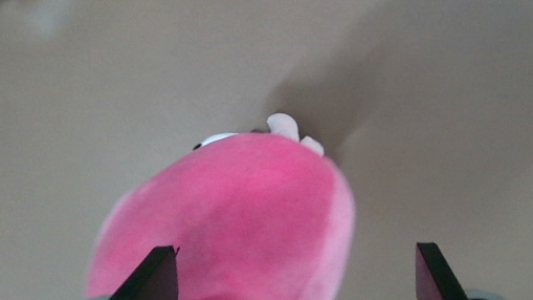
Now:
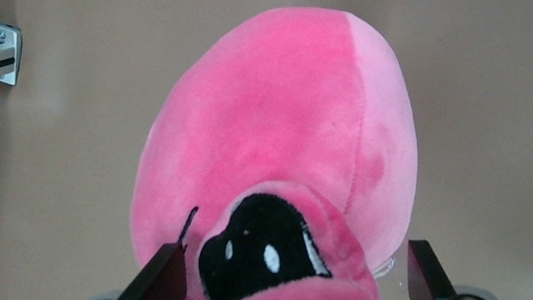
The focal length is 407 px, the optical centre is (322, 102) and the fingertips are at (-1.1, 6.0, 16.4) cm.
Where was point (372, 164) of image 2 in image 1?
out of view
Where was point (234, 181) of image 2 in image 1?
[201, 287]
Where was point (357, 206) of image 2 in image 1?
out of view
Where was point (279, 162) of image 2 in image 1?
[239, 288]
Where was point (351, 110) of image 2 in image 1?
[304, 268]
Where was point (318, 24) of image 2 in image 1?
[310, 179]
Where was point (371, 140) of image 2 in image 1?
[307, 293]
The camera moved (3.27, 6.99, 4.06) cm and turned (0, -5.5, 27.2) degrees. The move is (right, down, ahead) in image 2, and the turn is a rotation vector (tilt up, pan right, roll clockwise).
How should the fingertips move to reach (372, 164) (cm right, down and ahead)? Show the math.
In image 1: out of view, so can't triangulate
Depth by eye ≈ 15.3 cm
Right of the camera = (x - centre x) · depth / focal length = (372 - 322) · 15.3 / 407 = 1.9 cm
Down from the camera = (y - centre y) · depth / focal length = (164 - 102) · 15.3 / 407 = 2.3 cm
Offset = (right, down, depth) - fingertips = (1.9, 2.3, 15.3) - (-1.1, 6.0, 16.4) = (3.0, -3.7, -1.1) cm
Would closing now pinch that exact spot? no
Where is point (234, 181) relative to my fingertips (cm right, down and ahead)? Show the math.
In image 1: (201, 287)
Lens distortion: small
With the camera's turn undone = (201, 287) rotated by (0, 5.5, -27.2) degrees = (337, 310)
Disparity in y = 310 - 181 = 129 px
Pixels from centre = 310 - 102 = 208 px
Depth = (focal length · move down - pixels from centre · move ahead) / disparity = (407 · 6.99 - 208 · 4.06) / 129 = (2844.93 - 844.48) / 129 = 2000.45 / 129 = 15.5 cm
Right of the camera = (x - centre x) · depth / focal length = (234 - 322) · 15.5 / 407 = -3.4 cm
Down from the camera = (y - centre y) · depth / focal length = (181 - 102) · 15.5 / 407 = 3.0 cm
Offset = (right, down, depth) - fingertips = (-3.4, 3.0, 15.5) - (-1.1, 6.0, 16.4) = (-2.3, -3.0, -0.9) cm
Would closing now pinch that exact spot? no
